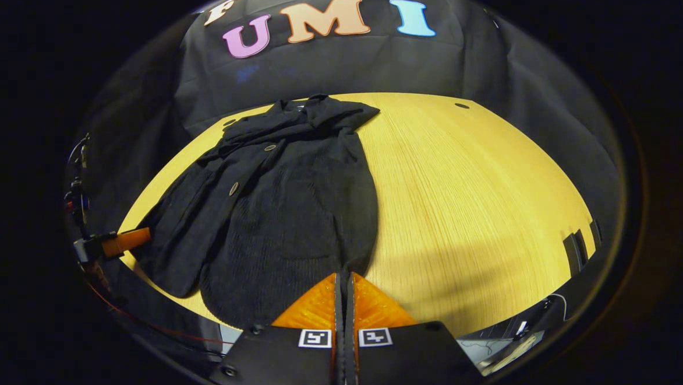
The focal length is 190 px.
Operator: Less than 0.4 m between the lens and the garment located at (286, 214)? Return a boolean.
Robot: True
Operator: Checking: how far is the bare table located at (466, 202) from my camera right now, in metres? Reply in plain English.
Robot: That's 0.197 m.
Operator: By what amount is the surface at (292, 133) deeper than the surface at (365, 177), in metres? Reply in plain English.
Robot: 0.093 m, approximately.
